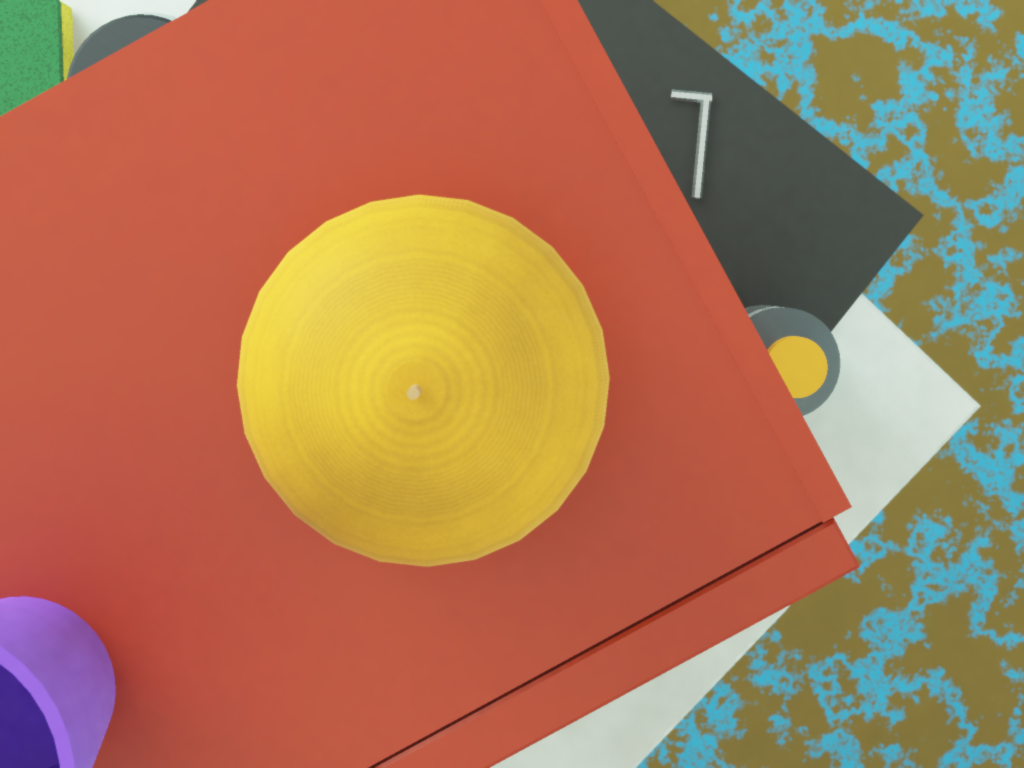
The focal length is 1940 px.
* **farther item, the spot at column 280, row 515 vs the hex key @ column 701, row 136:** The hex key @ column 701, row 136
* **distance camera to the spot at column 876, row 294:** 181.6 cm
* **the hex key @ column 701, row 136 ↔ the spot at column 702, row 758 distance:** 91.7 cm
